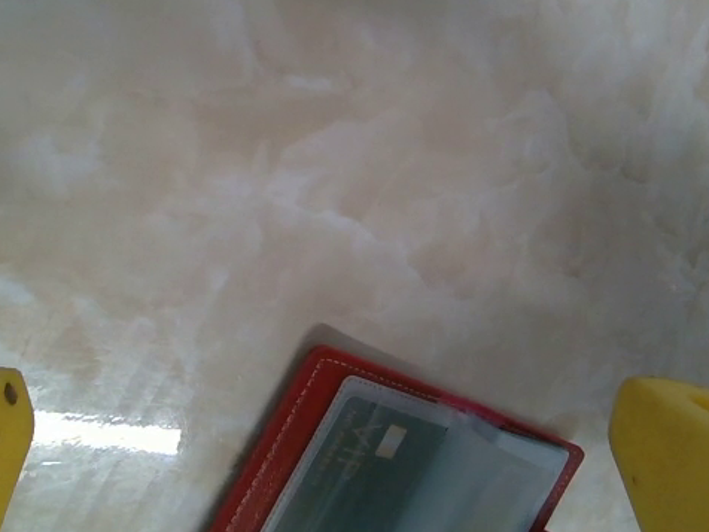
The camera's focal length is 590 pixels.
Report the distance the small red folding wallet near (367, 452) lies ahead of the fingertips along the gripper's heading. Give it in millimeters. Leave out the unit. 64
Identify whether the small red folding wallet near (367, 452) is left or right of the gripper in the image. right
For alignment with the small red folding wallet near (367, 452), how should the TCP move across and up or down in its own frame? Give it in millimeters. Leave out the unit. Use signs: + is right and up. (15, -88)
